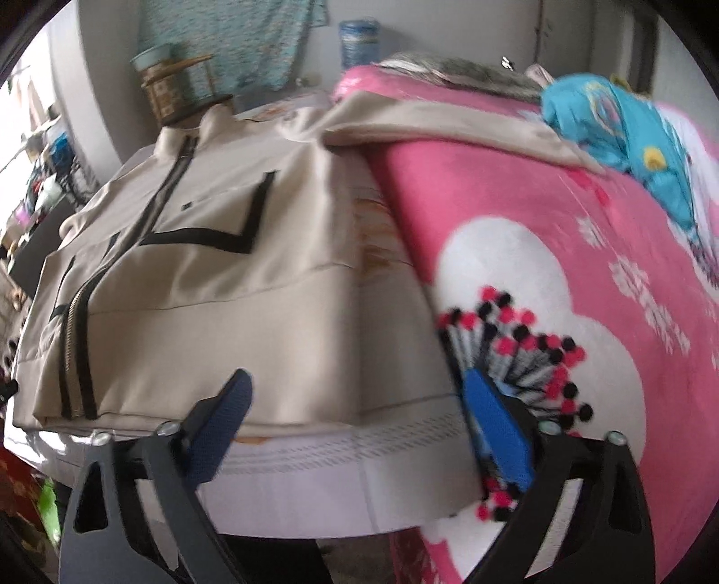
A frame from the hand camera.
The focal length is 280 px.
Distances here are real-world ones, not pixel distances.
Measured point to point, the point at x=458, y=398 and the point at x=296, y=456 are 4 inches apart.
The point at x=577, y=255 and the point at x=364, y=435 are 8 inches apart.
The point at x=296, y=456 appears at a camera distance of 5 inches.
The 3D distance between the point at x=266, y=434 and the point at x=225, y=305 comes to 4 inches.
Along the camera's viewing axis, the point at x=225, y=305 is 7 inches out.
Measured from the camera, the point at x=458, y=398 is 5 inches away.
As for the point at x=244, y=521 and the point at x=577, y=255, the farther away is the point at x=577, y=255.
